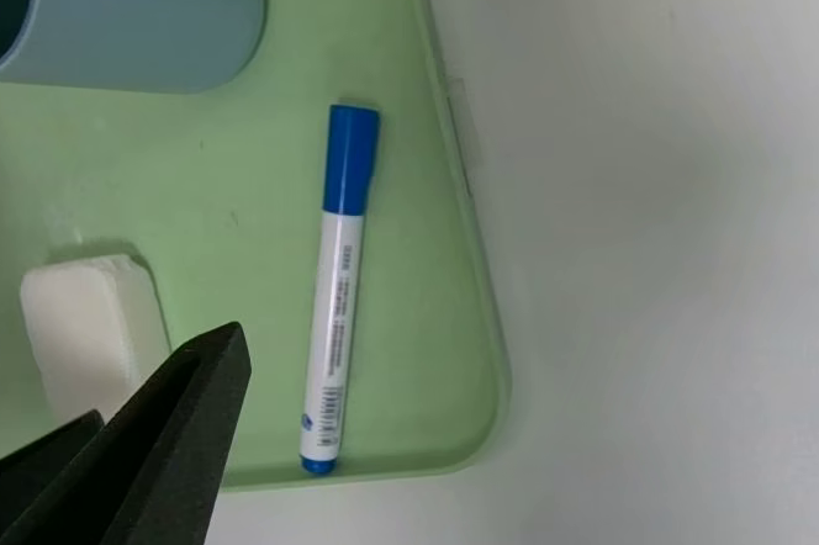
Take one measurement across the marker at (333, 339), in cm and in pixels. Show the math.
True size: about 14.4 cm
Opposite edges: (321, 474), (356, 106)
Size in pixels = sqrt((356 - 321)^2 + (474 - 106)^2) = 370 px
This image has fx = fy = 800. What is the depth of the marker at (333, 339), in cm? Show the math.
Depth = focal length * true size / size in pixels = 800 * 14.4 / 370 = 31.1 cm
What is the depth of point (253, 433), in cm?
35.5
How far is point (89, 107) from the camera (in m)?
0.35
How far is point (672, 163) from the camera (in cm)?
26.1
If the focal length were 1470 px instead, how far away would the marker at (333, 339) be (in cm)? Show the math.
Depth = focal length * true size / size in pixels = 1470 * 14.4 / 370 = 57.2 cm
